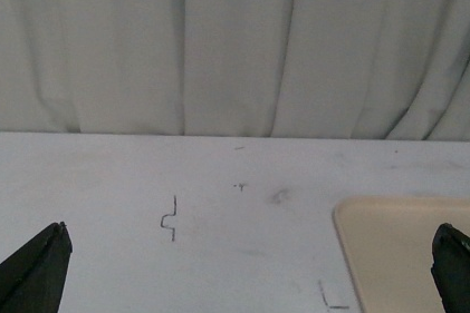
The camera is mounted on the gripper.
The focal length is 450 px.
> In which lateral direction, left or right, does the beige plate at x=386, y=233 sit relative to the gripper?
right
> How far ahead along the tool axis is the beige plate from the TCP in cm?
26.5
> vertical gripper-frame offset to the beige plate in cm?
24.8 down
